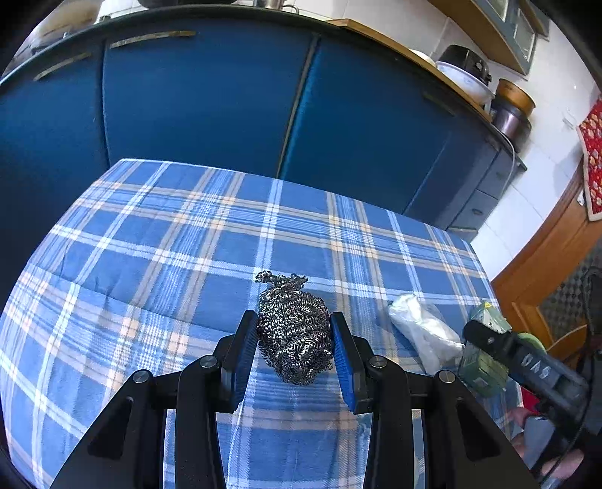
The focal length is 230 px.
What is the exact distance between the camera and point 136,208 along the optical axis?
0.19 meters

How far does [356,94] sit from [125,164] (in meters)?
0.43

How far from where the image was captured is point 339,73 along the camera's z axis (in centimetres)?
33.1

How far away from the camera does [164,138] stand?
1.122ft

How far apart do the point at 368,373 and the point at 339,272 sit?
129mm

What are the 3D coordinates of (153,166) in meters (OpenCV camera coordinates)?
(-0.185, -0.118, 0.244)

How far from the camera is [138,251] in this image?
0.530 ft

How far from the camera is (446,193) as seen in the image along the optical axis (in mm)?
705

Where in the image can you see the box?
(484, 361)

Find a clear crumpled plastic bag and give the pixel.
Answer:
(421,331)

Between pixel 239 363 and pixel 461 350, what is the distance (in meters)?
0.15

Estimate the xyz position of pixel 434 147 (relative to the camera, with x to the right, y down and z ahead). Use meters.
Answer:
(0.394, -0.312, 0.524)

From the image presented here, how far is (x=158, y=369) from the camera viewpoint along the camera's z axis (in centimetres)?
11.2

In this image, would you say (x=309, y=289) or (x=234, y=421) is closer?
(x=234, y=421)

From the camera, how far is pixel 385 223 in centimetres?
26.6

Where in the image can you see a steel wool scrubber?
(295, 340)

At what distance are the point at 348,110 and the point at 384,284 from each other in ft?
1.26

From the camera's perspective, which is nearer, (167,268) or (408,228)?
(167,268)

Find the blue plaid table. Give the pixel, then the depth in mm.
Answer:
(151, 263), 158 mm

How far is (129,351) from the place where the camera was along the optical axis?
11.2 centimetres
